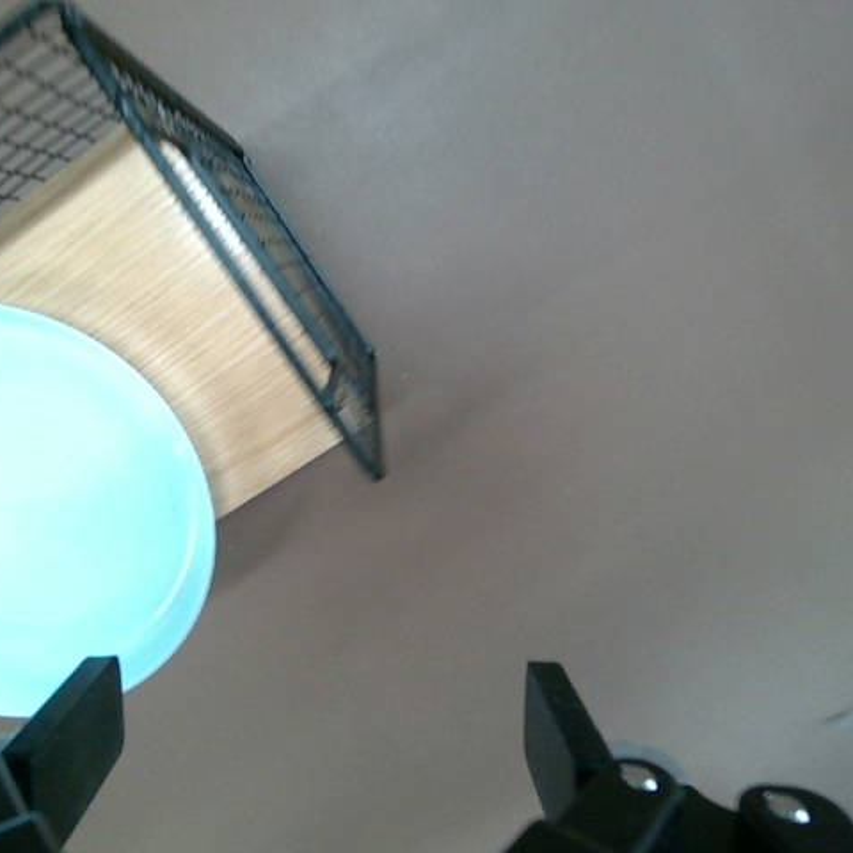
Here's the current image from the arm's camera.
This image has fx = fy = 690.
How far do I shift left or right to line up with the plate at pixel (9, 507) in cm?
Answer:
Left by 14.8 cm
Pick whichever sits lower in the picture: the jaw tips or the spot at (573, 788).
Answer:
The spot at (573, 788)
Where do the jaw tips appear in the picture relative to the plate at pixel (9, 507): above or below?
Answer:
Below
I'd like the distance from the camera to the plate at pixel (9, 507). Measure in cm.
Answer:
Approx. 29.9 cm
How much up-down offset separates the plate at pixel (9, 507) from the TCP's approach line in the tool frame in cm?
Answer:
Up by 1.0 cm
